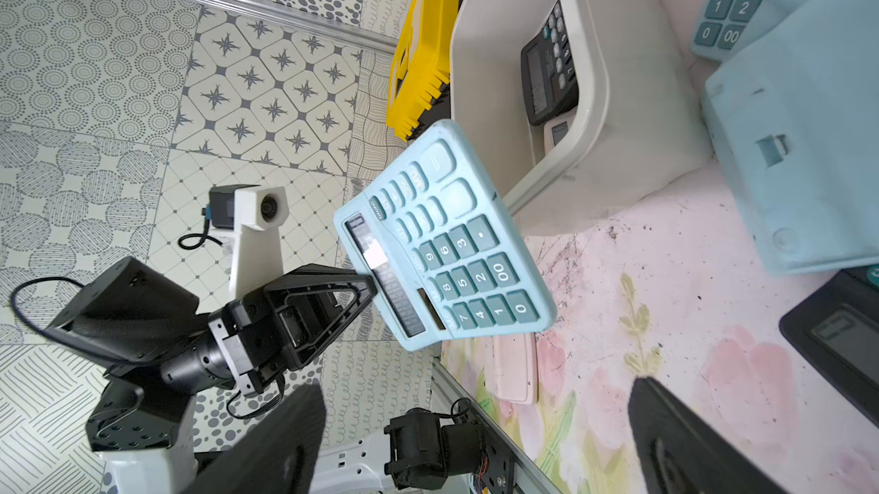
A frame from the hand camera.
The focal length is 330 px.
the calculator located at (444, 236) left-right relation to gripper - left
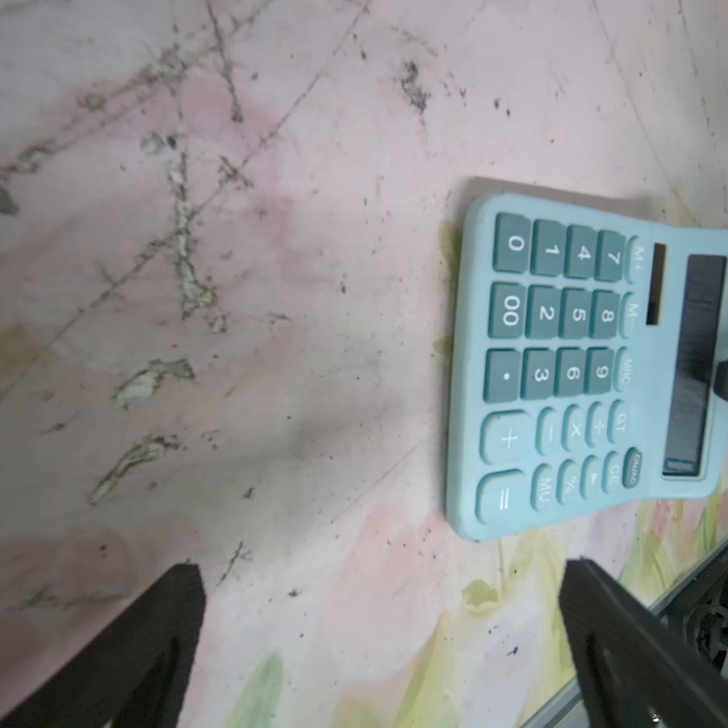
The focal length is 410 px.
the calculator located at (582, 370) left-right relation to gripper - right
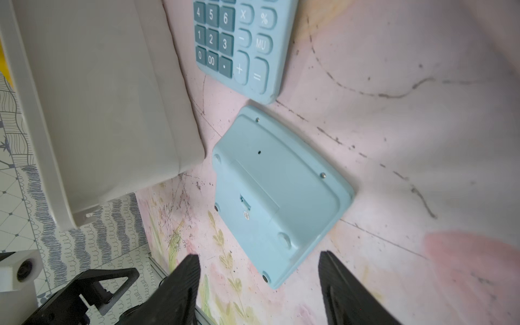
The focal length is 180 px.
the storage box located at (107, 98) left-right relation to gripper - left
